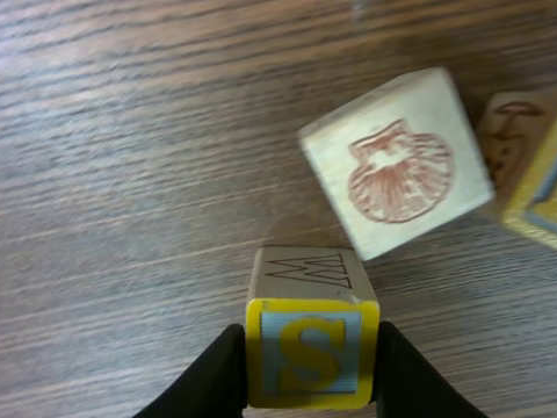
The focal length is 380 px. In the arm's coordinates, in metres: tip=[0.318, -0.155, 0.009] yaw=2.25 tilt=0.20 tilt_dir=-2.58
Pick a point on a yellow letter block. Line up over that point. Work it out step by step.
Yellow letter block: at (312, 307)
Spot straight below the gripper: (308, 343)
Offset right in the picture ≈ 0.001 m
Offset up in the picture ≈ 0.016 m
Picture right, in the arm's axes = (cos(yaw), sin(yaw)) = (cos(2.25), sin(2.25)) = (-0.628, 0.778)
Picture up, in the arm's axes = (-sin(yaw), cos(yaw)) = (-0.778, -0.628)
Move = offset right * picture right + offset up * picture up = 0.001 * (-0.628, 0.778) + 0.016 * (-0.778, -0.628) = (-0.013, -0.009) m
Target = tip + move = (0.318, -0.155) + (-0.013, -0.009) = (0.305, -0.164) m
Distance to move = sqrt((-0.013)^2 + (-0.009)^2) = 0.016 m
Lined up before moving (within 0.02 m)? 0.016 < 0.02, so yes
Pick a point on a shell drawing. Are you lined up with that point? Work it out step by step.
Shell drawing: at (399, 181)
Spot straight below the gripper: (308, 343)
Offset right in the picture ≈ 0.018 m
Offset up in the picture ≈ 0.043 m
Picture right, in the arm's axes = (cos(yaw), sin(yaw)) = (cos(2.25), sin(2.25)) = (-0.628, 0.778)
Picture up, in the arm's axes = (-sin(yaw), cos(yaw)) = (-0.778, -0.628)
Move = offset right * picture right + offset up * picture up = 0.018 * (-0.628, 0.778) + 0.043 * (-0.778, -0.628) = (-0.045, -0.013) m
Target = tip + move = (0.318, -0.155) + (-0.045, -0.013) = (0.273, -0.168) m
Distance to move = sqrt((-0.045)^2 + (-0.013)^2) = 0.047 m
Lined up (within 0.02 m)? 0.047 >= 0.02, so no
